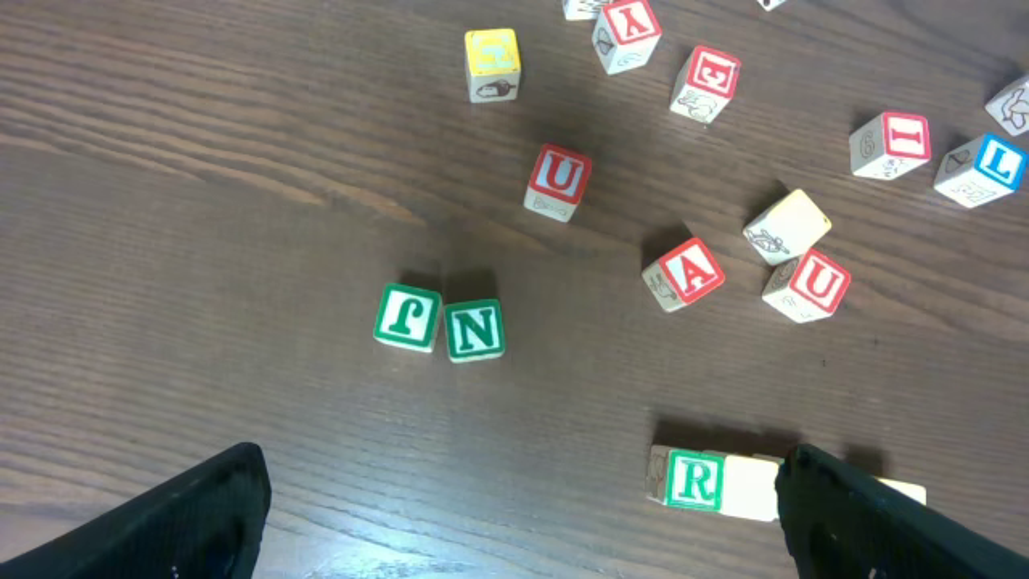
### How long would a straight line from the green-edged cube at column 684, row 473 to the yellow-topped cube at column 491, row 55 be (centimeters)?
I'd say 25.6 cm.

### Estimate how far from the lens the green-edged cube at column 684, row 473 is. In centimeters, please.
It's roughly 26.9 cm from the lens.

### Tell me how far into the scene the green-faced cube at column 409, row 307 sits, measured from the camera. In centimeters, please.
I'd estimate 27.3 cm.

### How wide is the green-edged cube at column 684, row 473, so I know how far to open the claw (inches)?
Best guess: 1.5 in.

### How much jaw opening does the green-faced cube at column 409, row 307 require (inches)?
Just about 1.2 in.

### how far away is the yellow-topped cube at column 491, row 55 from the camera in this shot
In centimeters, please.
The yellow-topped cube at column 491, row 55 sits about 30.6 cm away.

